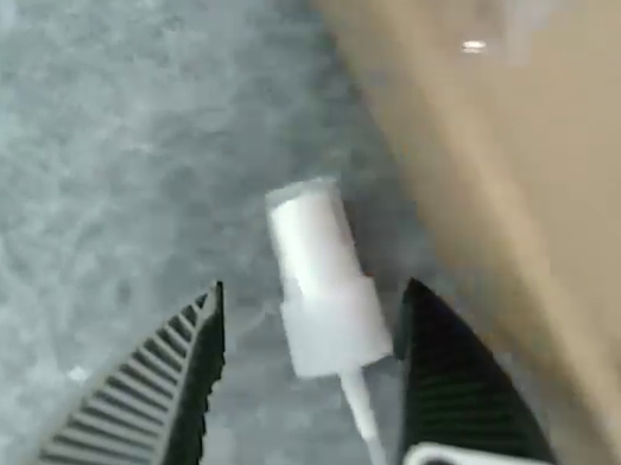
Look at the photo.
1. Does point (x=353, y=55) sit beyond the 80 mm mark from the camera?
yes
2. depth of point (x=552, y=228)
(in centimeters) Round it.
It's roughly 13 cm from the lens.
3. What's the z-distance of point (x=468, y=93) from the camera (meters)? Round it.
Maybe 0.13 m.
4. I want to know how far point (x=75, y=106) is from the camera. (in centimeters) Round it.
Approximately 14 cm.
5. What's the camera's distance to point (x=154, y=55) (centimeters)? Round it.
It's roughly 14 cm from the lens.
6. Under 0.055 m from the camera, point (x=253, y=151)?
no
